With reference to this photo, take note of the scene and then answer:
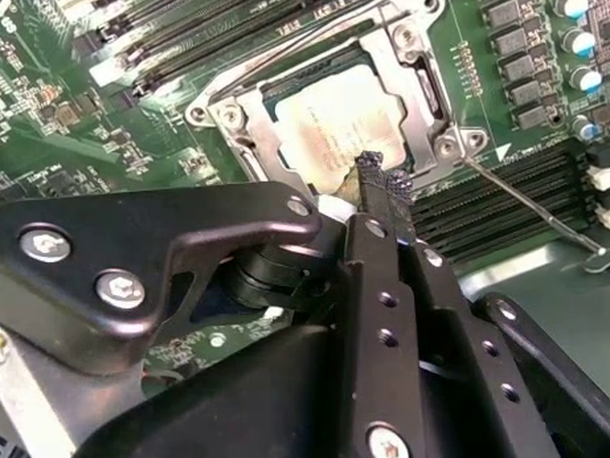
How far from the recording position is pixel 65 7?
0.598 feet

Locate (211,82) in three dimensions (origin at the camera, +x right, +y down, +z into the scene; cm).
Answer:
(-3.4, -5.4, 19.4)

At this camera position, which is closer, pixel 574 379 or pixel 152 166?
pixel 574 379

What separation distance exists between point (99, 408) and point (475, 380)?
0.181 ft

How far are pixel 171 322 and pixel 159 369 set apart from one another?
19.3 cm

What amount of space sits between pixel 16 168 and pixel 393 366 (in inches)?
7.63

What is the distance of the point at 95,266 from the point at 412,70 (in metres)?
0.144

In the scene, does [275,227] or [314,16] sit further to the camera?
[314,16]

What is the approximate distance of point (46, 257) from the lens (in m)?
0.072

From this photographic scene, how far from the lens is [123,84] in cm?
18.2

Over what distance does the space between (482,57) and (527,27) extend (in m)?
0.018

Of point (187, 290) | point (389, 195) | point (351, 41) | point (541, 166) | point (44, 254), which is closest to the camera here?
point (44, 254)

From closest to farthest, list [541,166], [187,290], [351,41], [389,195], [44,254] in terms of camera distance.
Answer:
[44,254]
[187,290]
[389,195]
[351,41]
[541,166]

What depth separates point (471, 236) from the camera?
0.229 metres

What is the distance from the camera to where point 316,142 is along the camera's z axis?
19.9cm

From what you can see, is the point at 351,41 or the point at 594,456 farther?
the point at 351,41

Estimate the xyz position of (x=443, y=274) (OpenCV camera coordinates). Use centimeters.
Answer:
(3.1, 1.0, 11.7)

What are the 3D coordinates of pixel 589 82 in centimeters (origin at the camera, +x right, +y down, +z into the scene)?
(10.4, -5.4, 18.6)

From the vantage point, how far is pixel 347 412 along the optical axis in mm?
65

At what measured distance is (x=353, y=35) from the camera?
18.4 cm

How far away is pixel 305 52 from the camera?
18.7 centimetres

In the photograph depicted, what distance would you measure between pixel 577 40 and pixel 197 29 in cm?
13.3

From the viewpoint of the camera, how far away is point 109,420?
68mm
